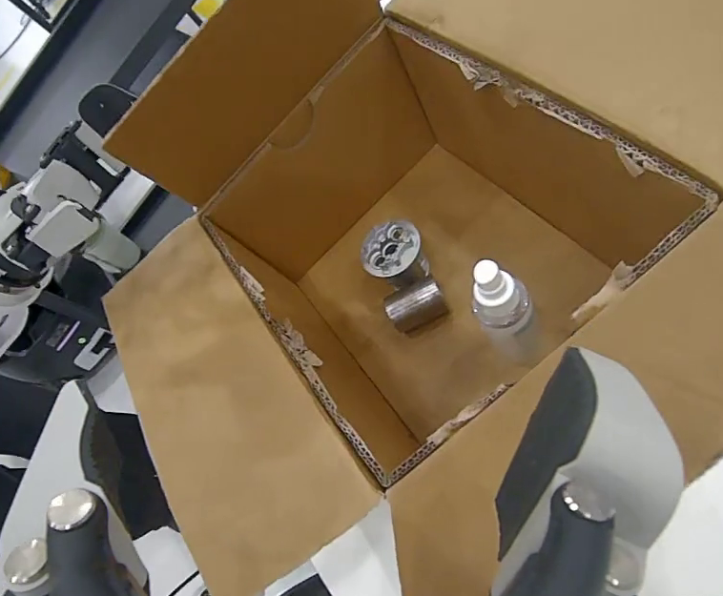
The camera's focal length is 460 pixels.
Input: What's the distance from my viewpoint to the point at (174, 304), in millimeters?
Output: 373 mm
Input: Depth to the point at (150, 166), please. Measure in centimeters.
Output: 35.9 cm
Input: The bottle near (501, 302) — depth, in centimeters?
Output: 31.6 cm
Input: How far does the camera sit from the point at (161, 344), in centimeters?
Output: 35.6 cm
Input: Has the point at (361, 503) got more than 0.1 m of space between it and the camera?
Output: yep
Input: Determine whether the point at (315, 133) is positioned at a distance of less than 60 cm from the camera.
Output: yep
